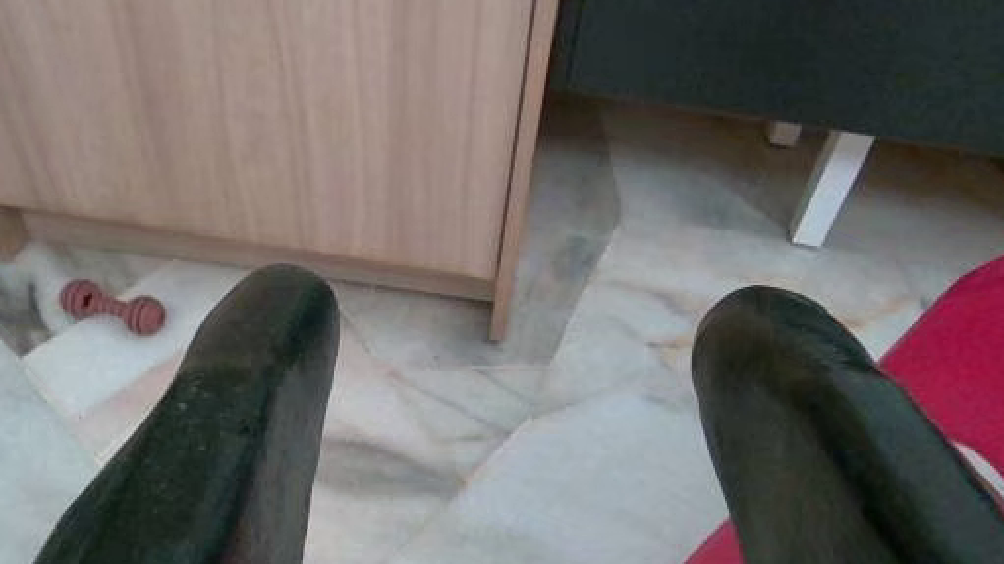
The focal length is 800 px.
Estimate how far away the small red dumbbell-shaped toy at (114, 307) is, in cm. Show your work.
Real span ≈ 10.9 cm
Opposite edges: (61, 294), (164, 320)
Apparent span = sqrt((164 - 61)^2 + (320 - 294)^2) = 106 px
Distance from the camera = focal length * real span / apparent span = 800 * 10.9 / 106 = 82.3 cm
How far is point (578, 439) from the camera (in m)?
0.77
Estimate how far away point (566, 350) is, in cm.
84.7
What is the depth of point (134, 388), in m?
0.77
